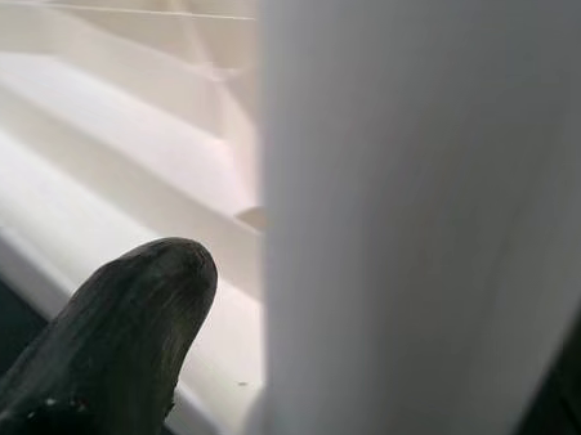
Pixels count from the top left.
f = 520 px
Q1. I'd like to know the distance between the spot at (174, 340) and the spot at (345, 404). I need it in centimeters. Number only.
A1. 2.7

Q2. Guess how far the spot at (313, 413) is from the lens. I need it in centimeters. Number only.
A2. 7.0

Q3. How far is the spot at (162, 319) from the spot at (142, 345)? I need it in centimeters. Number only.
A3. 0.6

